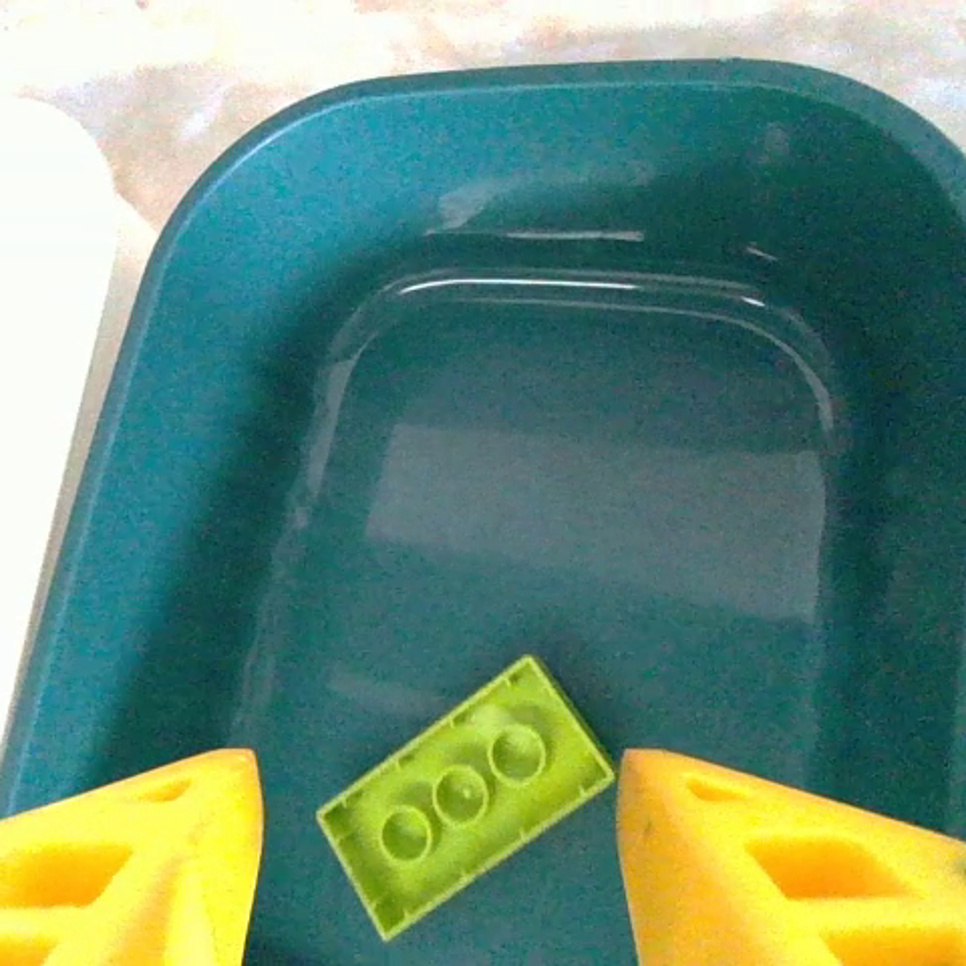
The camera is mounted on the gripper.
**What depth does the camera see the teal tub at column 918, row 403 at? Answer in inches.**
5.6 in.

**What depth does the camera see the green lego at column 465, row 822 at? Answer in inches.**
6.9 in.

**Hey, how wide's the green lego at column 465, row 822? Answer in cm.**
3.2 cm.

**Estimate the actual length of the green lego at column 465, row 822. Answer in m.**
0.063 m.

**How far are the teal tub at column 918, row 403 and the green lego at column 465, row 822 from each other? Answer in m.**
0.124 m.

